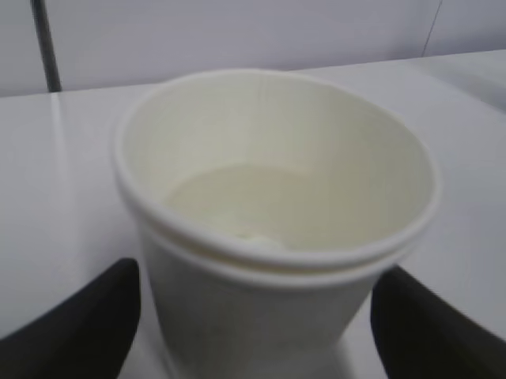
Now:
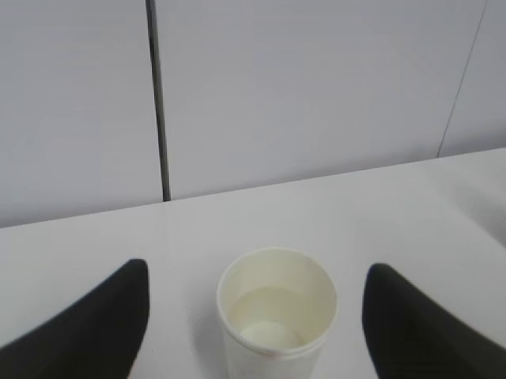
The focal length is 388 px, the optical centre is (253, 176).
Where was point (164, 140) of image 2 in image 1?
out of view
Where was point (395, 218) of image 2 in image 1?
[398, 114]
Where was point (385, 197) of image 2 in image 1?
[377, 92]
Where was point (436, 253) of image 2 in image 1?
[464, 151]
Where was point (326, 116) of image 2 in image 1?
out of view
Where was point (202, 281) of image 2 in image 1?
[113, 199]
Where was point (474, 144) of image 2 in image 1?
[461, 47]
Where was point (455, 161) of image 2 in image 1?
[447, 59]
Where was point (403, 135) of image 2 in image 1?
[389, 23]
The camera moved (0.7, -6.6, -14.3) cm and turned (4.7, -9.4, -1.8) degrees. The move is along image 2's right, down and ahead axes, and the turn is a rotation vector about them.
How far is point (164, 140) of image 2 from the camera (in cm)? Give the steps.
Match in image 1: out of view, so can't triangulate
Depth by eye ≈ 42.0 cm
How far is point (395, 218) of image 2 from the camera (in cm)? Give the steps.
Match in image 1: (398, 114)
Lens distortion: small
Corrected for the turn = (398, 114) rotated by (-4.7, 9.4, 1.8) degrees = (476, 149)
Parallax in x = 476 − 395 = 81 px
Pixels from centre = 476 − 253 = 223 px
Depth = (focal length × move right − pixels from centre × move ahead) ÷ parallax = (388 × 0.7 − 223 × (-14.3)) ÷ 81 = (271.6 − (-3188.9)) ÷ 81 = 3460.5 ÷ 81 = 42.7 cm
